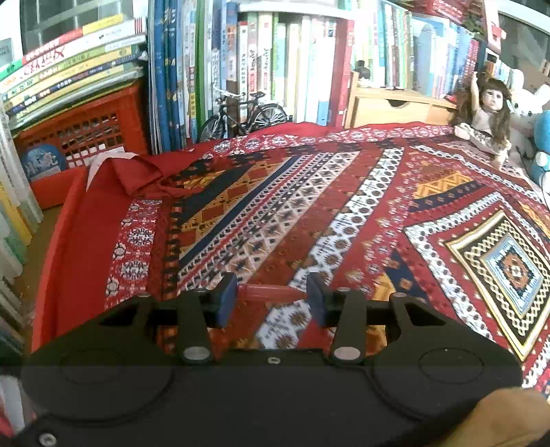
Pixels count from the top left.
[request] From where this photo was taken, how far away is the plain red cloth at (137, 171)?
[reply] 11.8 in or so.
[request] ok so the wooden drawer box at (395, 106) and the orange crate at (86, 127), which one is further away from the camera in this shot
[reply] The wooden drawer box is farther.
[request] Is it the red patterned tablecloth at (343, 213) or the small model bicycle at (244, 116) that's closer to the camera?
[reply] The closer one is the red patterned tablecloth.
[request] Give me the depth of point (143, 331).
[reply] Approximately 2.6 in.
[request] Does the camera see point (480, 250) from a shorter distance than point (89, 370)?
[reply] No
[request] the depth at point (117, 22)?
[reply] I'd estimate 8.7 in.
[request] I'd like the distance from the camera to point (440, 210).
[reply] I'd estimate 12.7 in.
[request] Say the depth of point (396, 251).
[reply] I'd say 10.4 in.
